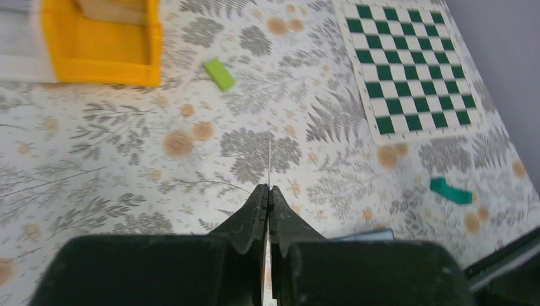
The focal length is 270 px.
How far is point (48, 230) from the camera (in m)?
0.317
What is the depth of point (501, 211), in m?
0.562
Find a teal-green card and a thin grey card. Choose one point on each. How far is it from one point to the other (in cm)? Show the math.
Teal-green card: at (451, 192), depth ≈ 51.5 cm
Thin grey card: at (269, 160), depth ≈ 42.9 cm
Difference in the image plane ≈ 35.0 cm
Depth difference = 51.5 − 42.9 = 8.6 cm
Total distance = √(difference in the image plane² + depth difference²) = √(35.0² + 8.6²) = 36.0 cm
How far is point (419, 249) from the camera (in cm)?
3.3
